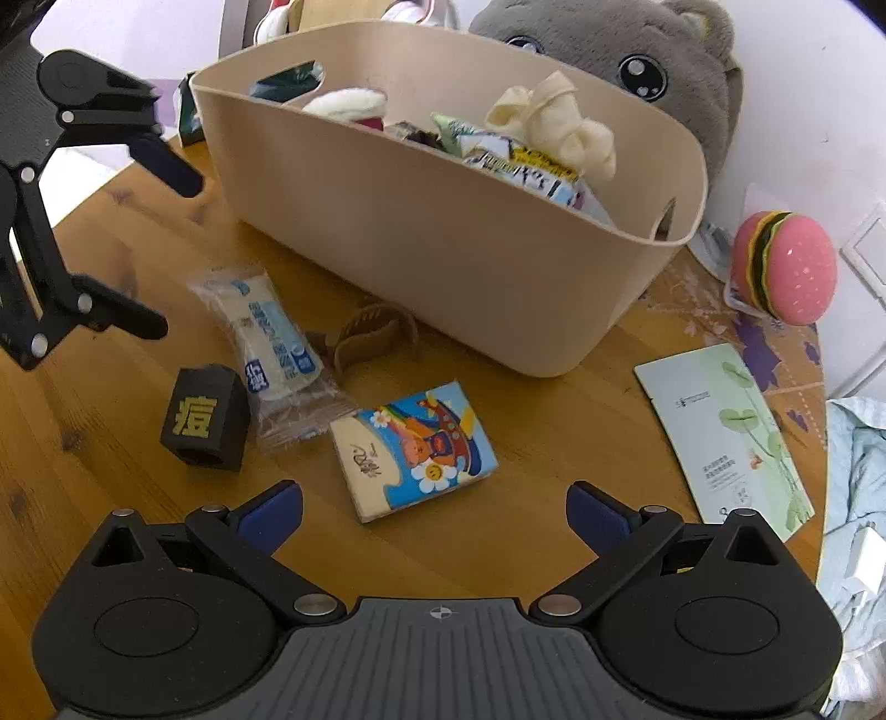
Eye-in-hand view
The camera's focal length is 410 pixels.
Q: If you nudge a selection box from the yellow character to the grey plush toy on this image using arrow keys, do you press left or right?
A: right
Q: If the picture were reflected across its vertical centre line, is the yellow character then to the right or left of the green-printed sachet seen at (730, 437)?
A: right
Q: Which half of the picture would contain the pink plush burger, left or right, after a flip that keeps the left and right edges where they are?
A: right
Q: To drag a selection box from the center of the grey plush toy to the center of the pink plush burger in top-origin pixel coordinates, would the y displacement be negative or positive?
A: positive
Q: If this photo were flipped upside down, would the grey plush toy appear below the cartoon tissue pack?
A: yes
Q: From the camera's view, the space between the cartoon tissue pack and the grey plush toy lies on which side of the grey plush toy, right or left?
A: left
